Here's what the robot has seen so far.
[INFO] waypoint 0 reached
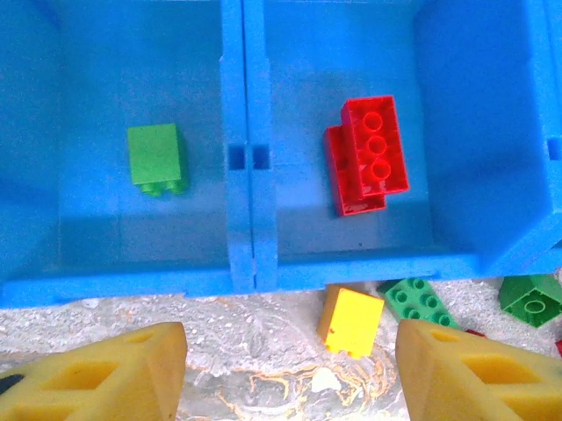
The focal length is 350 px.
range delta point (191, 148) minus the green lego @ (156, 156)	35 mm
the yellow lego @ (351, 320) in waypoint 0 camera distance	228 mm
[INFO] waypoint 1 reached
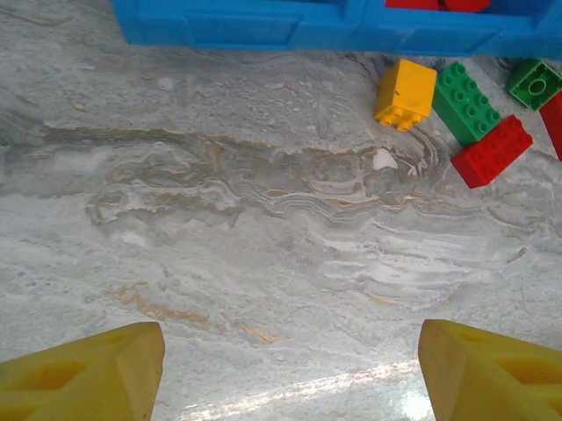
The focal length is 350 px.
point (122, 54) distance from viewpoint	249 mm
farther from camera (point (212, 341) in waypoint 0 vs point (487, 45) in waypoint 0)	Point (212, 341) in waypoint 0
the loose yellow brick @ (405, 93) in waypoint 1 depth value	258 mm
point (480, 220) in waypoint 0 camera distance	212 mm
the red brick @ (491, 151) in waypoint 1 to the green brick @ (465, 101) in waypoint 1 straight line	47 mm
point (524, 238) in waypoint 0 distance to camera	180 mm
